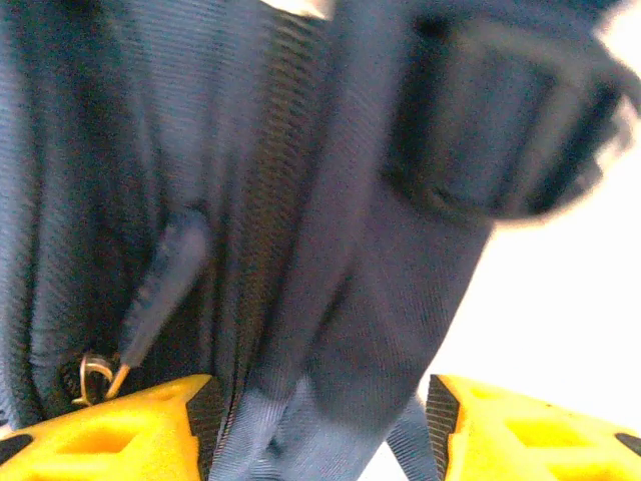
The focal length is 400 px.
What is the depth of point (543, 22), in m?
0.083
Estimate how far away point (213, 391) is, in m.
0.090
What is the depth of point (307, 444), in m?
0.103
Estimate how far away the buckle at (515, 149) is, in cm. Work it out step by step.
True size ~ 4.0 cm
Edge pixels: (502, 218), (538, 33)
Apparent size = sqrt((538 - 502)**2 + (218 - 33)**2) = 188 px
Depth = focal length * true size / apparent size = 400 * 4.0 / 188 = 8.5 cm
